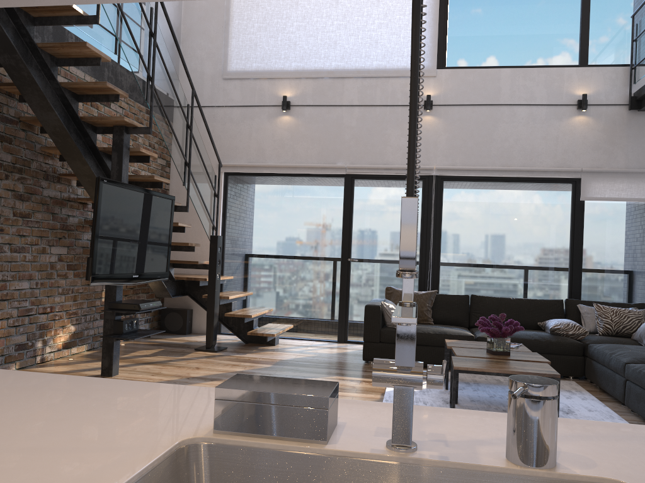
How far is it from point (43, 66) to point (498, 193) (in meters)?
4.81

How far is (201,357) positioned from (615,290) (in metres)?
4.58

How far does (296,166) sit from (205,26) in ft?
7.16

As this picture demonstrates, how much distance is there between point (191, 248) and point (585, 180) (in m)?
4.40

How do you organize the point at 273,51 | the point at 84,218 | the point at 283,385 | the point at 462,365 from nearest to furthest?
the point at 283,385, the point at 462,365, the point at 84,218, the point at 273,51

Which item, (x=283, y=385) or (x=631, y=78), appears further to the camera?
(x=631, y=78)

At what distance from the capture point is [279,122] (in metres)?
6.89

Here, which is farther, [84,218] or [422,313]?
[422,313]

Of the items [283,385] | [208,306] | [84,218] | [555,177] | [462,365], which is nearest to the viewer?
[283,385]

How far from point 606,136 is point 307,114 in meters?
3.43

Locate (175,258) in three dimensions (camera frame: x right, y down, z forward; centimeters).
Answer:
(-186, 11, 708)

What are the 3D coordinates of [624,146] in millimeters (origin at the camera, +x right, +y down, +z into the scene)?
(3359, -1157, 6212)

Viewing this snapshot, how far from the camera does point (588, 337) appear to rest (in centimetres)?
531

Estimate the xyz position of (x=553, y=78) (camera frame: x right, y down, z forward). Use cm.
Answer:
(263, -195, 635)

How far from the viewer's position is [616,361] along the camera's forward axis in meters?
4.33

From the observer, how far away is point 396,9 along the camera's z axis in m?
6.66

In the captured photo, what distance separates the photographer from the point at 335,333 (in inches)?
267

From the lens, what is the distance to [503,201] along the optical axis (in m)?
6.50

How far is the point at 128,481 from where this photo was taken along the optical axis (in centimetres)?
76

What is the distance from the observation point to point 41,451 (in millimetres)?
846

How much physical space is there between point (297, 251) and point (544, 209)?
2936mm

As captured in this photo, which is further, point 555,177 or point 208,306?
point 555,177

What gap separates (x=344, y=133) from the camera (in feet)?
22.1
